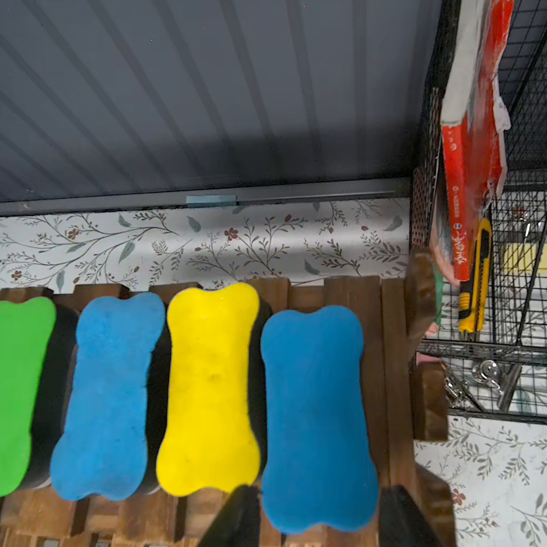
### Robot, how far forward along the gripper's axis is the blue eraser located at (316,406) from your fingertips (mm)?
36 millimetres

